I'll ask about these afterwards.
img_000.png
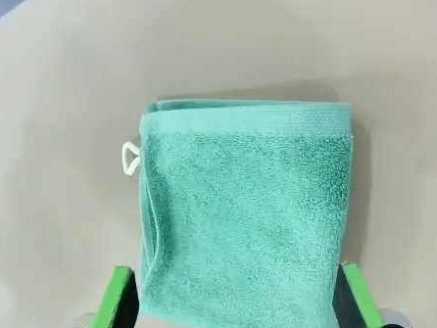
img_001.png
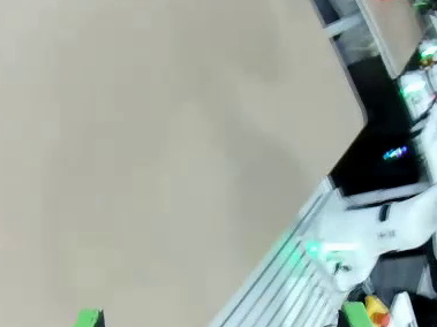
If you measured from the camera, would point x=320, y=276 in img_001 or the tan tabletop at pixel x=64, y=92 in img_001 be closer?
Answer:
the tan tabletop at pixel x=64, y=92 in img_001
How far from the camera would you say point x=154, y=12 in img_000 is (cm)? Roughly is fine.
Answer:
30 cm
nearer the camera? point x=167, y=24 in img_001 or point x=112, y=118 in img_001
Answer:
point x=112, y=118 in img_001
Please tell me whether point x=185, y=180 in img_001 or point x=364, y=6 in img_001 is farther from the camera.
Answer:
point x=364, y=6 in img_001
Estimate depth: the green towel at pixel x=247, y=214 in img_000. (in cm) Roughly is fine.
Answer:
25 cm
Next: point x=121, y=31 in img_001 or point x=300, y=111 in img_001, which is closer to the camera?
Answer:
point x=121, y=31 in img_001
